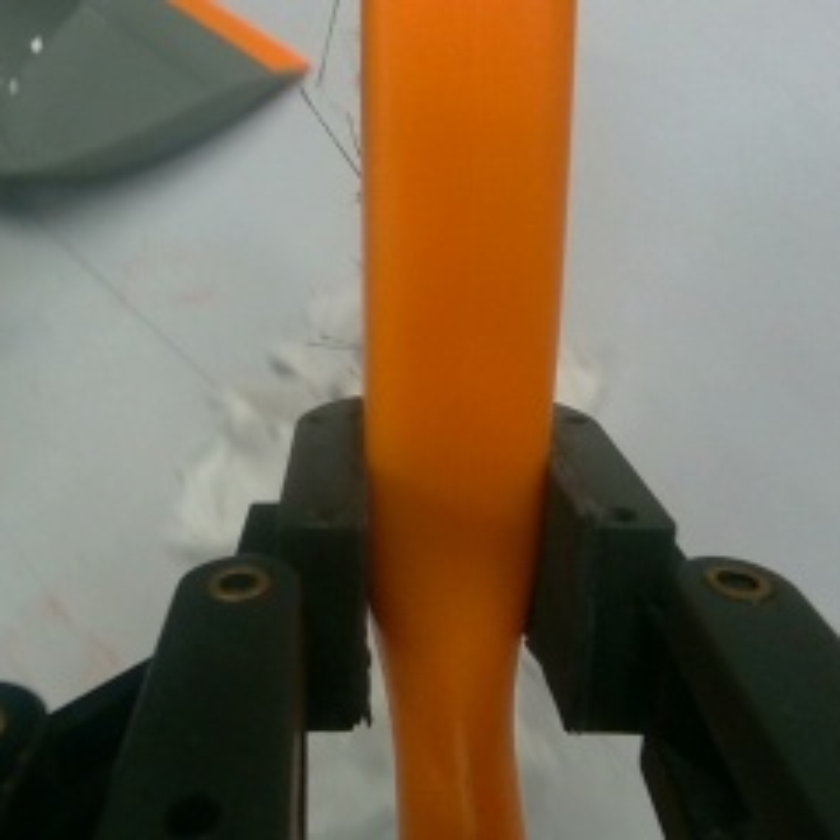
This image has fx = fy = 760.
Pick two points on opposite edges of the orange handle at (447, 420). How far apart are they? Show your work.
True size ≈ 2.0 cm
Edge pixels: (369, 420), (547, 420)
Apparent size = 547 − 369 = 178 px
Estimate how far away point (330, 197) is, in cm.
30.6
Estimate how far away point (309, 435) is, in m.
0.098
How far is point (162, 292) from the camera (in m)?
0.309
